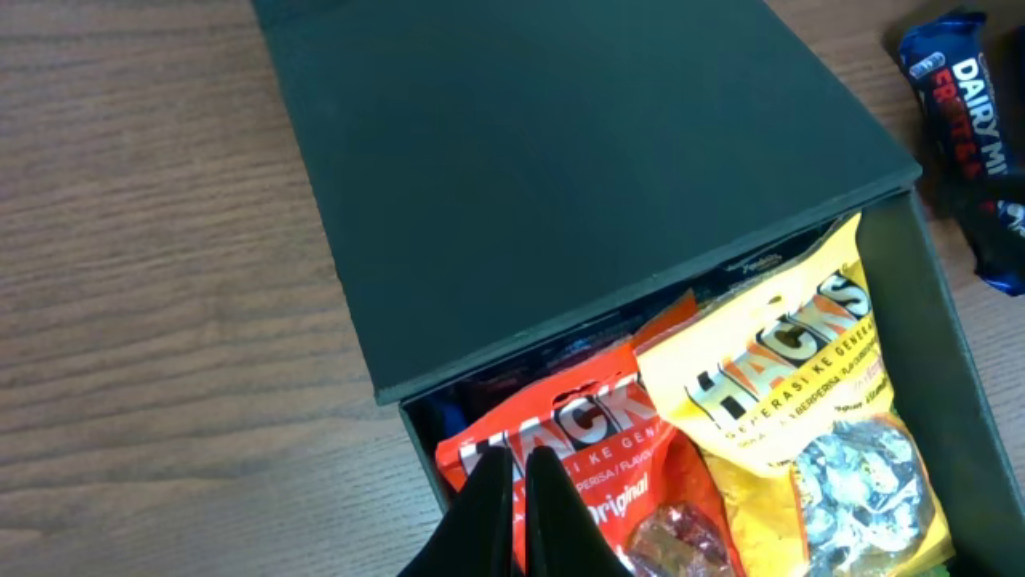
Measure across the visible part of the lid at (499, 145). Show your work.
Real size ≈ 19.6 cm
Endpoints: (318, 202), (807, 50)
Apparent size = √((807 - 318)² + (202 - 50)²) = 512 px
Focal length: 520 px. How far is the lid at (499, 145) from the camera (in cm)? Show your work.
Depth = focal length · real size / apparent size = 520 · 19.6 / 512 = 19.9 cm
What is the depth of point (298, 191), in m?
0.232
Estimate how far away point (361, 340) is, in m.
0.164
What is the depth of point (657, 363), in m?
0.185
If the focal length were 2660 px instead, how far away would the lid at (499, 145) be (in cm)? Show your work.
Depth = focal length · real size / apparent size = 2660 · 19.6 / 512 = 101.8 cm
